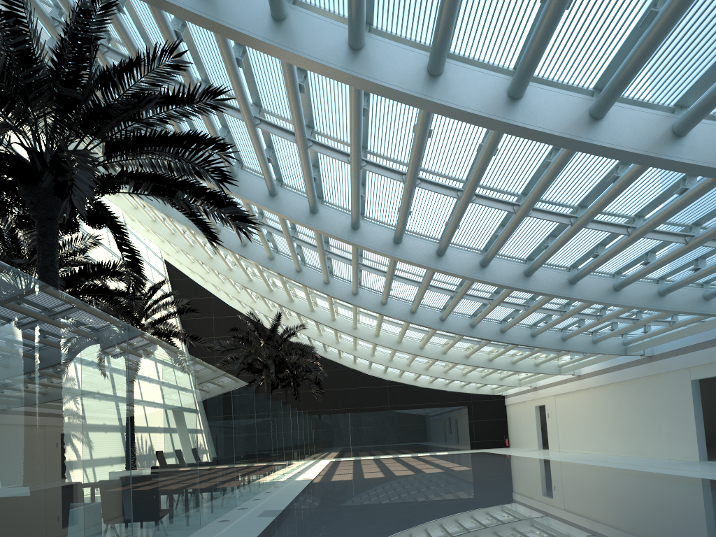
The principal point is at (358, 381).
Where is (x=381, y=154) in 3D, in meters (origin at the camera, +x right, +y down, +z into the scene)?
(0.39, -3.77, 10.13)

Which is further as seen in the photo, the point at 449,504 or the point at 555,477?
the point at 555,477

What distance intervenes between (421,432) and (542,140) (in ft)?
97.3

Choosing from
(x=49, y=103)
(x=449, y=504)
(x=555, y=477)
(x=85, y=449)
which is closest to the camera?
(x=85, y=449)

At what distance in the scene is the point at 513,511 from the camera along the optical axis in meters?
9.47

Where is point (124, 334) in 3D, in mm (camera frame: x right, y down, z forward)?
(-2534, -513, 6606)

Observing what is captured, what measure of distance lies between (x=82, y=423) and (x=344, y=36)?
16.9 feet

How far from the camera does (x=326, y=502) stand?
40.9ft

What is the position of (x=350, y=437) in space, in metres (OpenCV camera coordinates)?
(-0.43, 3.28, 36.10)

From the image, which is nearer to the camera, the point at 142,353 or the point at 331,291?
the point at 142,353

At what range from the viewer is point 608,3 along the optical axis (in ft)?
18.9

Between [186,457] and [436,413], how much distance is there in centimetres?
2842

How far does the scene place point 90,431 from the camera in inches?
221

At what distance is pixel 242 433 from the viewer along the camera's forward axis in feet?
43.7

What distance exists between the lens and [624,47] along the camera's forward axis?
20.6 feet

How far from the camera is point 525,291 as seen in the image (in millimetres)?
13072

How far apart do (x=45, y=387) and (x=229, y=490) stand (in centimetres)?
703

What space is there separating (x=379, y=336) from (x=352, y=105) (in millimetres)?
17074

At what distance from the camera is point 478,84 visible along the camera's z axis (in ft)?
22.8

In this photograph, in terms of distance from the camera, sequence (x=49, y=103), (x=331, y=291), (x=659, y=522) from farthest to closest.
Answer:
(x=331, y=291) > (x=659, y=522) > (x=49, y=103)

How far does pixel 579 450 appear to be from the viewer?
25837mm

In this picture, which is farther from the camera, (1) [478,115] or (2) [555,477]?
(2) [555,477]

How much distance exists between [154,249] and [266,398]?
23.1 m
